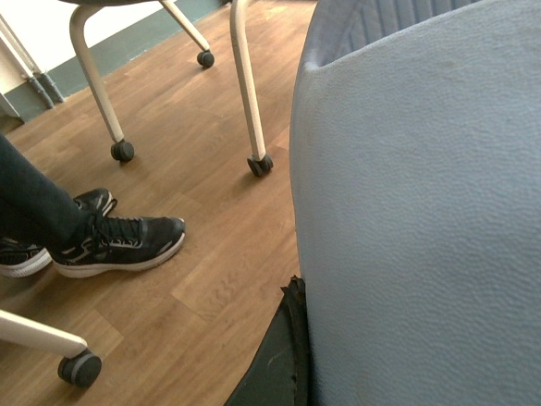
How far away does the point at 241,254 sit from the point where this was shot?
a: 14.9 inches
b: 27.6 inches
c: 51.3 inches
b
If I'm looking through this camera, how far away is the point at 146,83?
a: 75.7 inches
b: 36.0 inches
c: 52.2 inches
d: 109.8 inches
c
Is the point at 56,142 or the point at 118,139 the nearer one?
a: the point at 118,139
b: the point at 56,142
a
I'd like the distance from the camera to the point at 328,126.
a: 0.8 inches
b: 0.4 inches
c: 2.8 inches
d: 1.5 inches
c
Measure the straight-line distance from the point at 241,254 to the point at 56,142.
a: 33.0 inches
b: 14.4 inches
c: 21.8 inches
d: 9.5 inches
a
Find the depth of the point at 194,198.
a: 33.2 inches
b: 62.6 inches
a
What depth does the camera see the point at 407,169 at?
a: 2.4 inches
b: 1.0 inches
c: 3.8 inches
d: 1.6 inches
a
